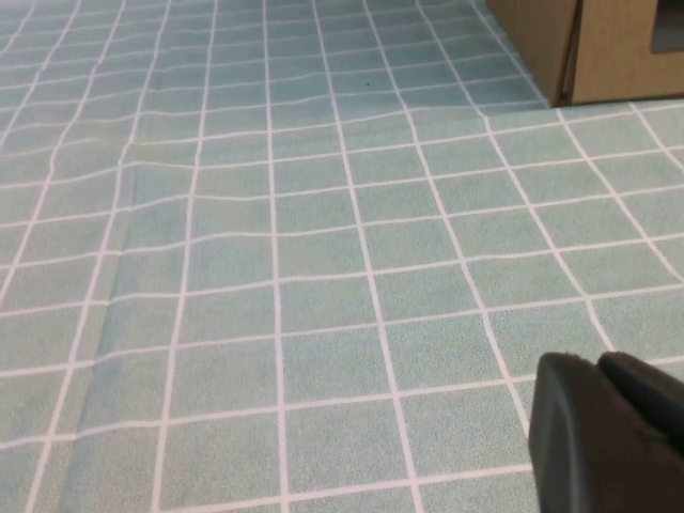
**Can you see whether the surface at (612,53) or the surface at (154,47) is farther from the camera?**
the surface at (154,47)

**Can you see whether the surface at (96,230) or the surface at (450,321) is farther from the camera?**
the surface at (96,230)

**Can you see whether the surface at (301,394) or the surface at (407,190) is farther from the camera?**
the surface at (407,190)

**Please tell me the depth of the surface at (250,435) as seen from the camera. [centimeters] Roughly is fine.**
approx. 27 cm

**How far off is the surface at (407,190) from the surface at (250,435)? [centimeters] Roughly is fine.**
approx. 19 cm

